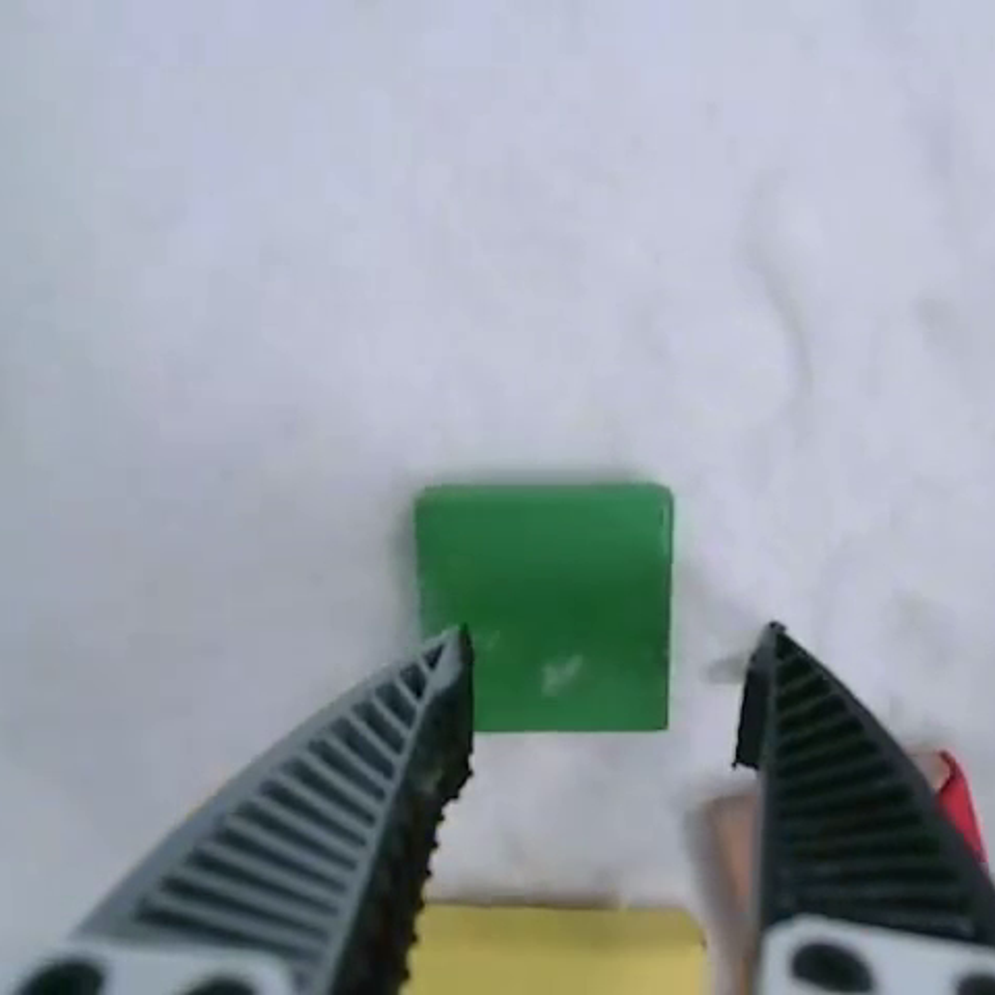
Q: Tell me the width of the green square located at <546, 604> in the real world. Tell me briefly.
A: In reality, the green square located at <546, 604> is 0.037 meters wide.
